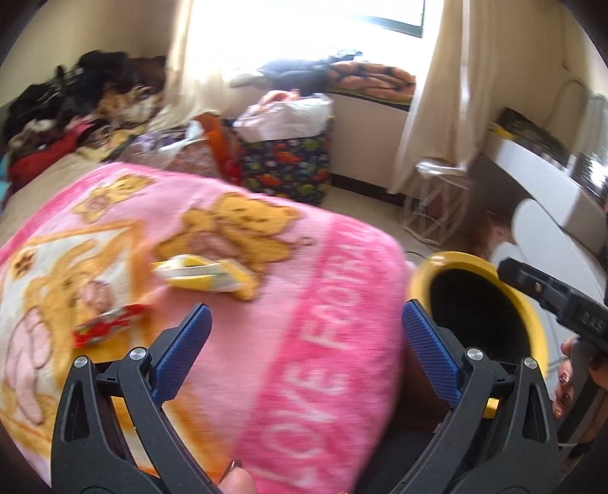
the camera and pixel (426, 57) less than 30 centimeters apart? no
Which one is farther, camera-wise: the crumpled yellow wrapper at (205, 275) or the red wrapper at (110, 326)? crumpled yellow wrapper
what is distance of the yellow-rimmed bin at (478, 266) to the camera
Answer in cm. Digits only. 31.8
I want to know how far the pink bear-print blanket at (304, 266) is from the camera. Answer in cm. Digits only. 31.3
Which has the lower depth value, pixel (303, 330) or pixel (389, 84)? pixel (303, 330)
